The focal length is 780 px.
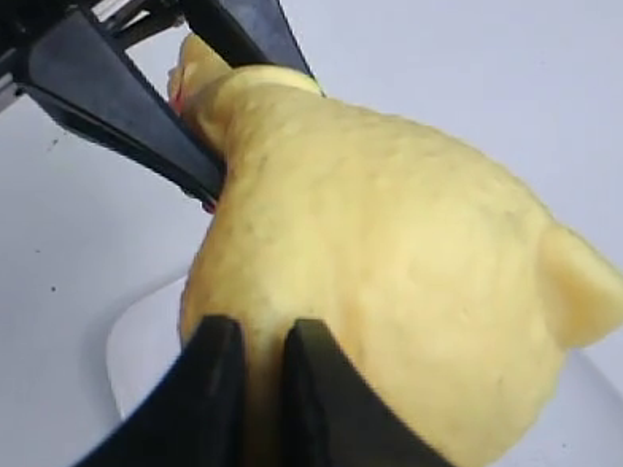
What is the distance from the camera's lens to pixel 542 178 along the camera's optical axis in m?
0.540

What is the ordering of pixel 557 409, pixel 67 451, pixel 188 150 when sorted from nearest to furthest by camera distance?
1. pixel 67 451
2. pixel 188 150
3. pixel 557 409

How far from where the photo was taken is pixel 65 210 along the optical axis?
1.695 ft

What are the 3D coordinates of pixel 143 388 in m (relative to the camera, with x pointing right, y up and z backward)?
(-0.095, -0.088, -0.442)

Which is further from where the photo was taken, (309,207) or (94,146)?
(94,146)

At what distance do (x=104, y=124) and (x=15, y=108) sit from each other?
0.412 m

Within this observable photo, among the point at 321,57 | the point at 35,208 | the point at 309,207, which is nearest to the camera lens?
the point at 309,207

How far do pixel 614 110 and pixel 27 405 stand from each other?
0.558 metres

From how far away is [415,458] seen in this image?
0.274 feet

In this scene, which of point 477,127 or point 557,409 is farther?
point 477,127

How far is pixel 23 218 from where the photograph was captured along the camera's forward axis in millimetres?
513

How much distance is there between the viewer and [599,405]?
1.479ft

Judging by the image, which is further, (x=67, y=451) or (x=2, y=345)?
(x=2, y=345)

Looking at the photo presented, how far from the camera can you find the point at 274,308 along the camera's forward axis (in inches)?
4.93

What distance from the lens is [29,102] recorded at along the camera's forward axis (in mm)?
567

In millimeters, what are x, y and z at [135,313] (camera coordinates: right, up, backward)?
(-106, -49, -470)

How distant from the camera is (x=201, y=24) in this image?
0.216 meters

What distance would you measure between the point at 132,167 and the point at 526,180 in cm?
26.9

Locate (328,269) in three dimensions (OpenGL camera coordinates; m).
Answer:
(0.003, -0.006, -0.135)

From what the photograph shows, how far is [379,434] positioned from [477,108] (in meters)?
0.511

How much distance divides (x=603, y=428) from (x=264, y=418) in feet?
1.223

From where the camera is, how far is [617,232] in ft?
1.702
